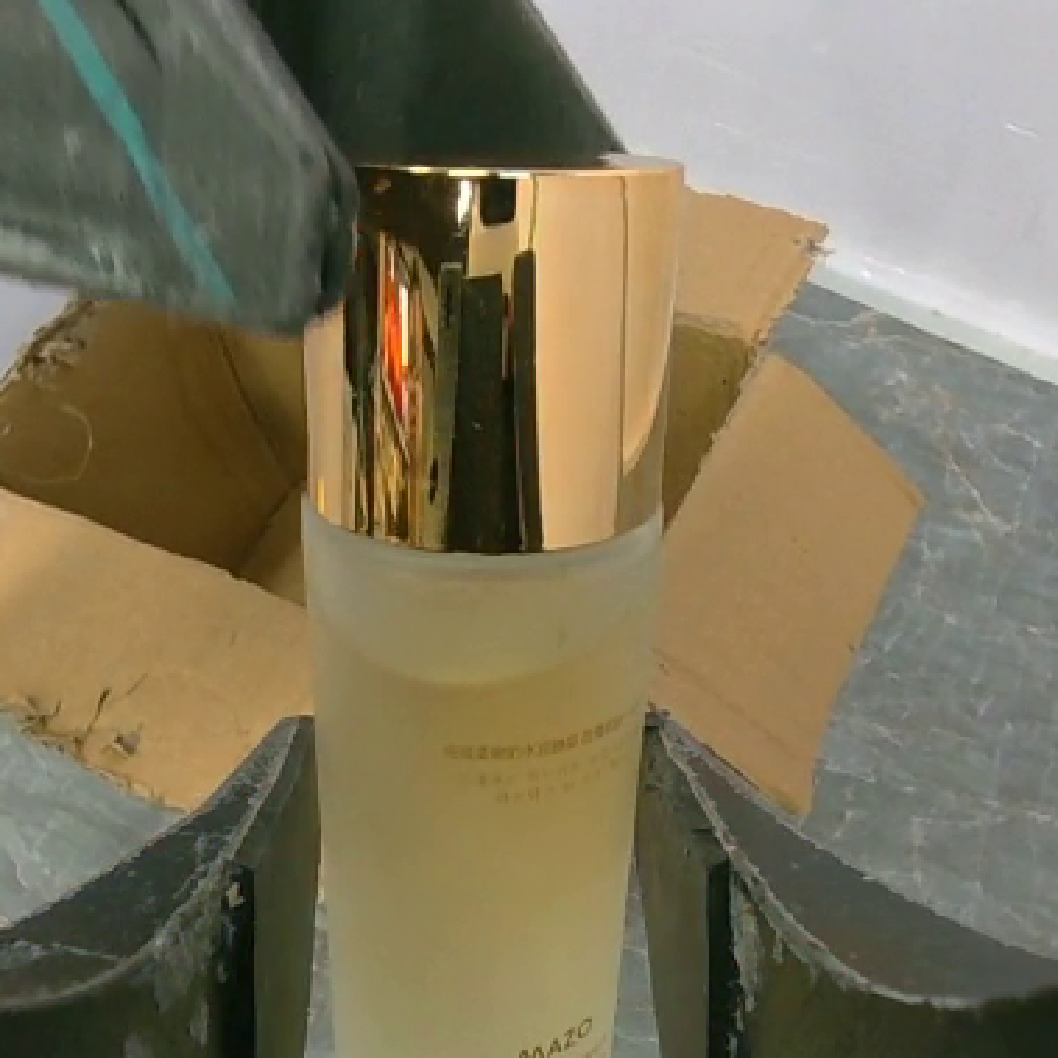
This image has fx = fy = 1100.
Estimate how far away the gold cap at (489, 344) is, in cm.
10.7
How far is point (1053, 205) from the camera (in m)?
0.529
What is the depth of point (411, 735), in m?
0.124
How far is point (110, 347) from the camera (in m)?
0.435
